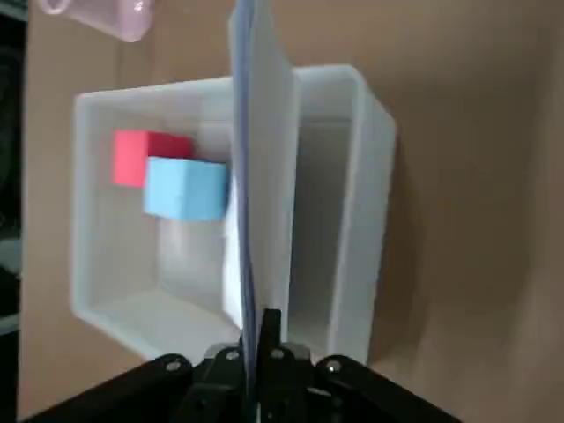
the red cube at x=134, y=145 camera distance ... 374mm.
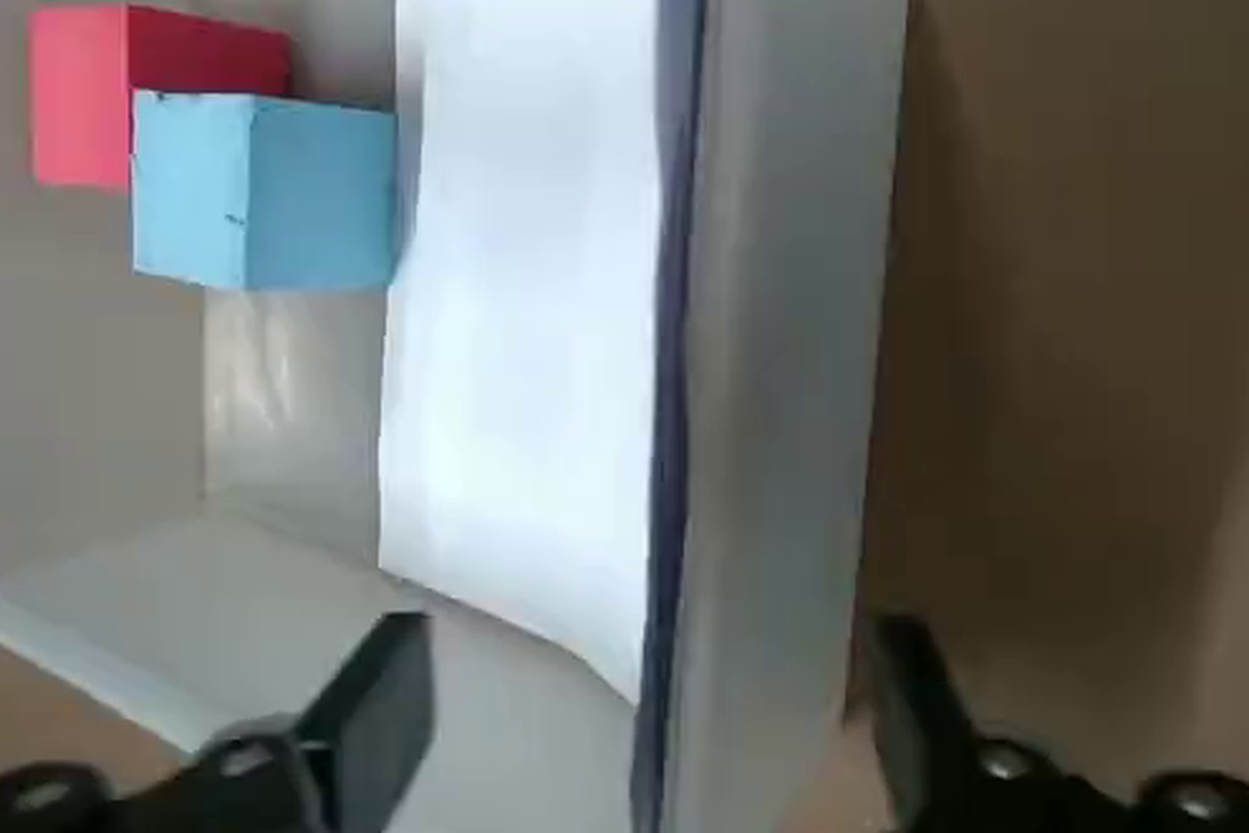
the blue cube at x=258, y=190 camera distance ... 297mm.
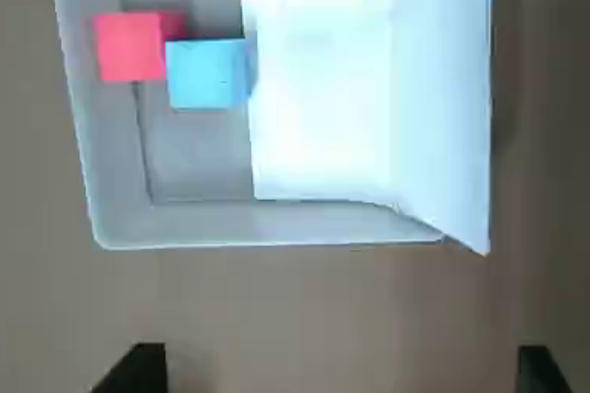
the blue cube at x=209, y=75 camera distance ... 537mm.
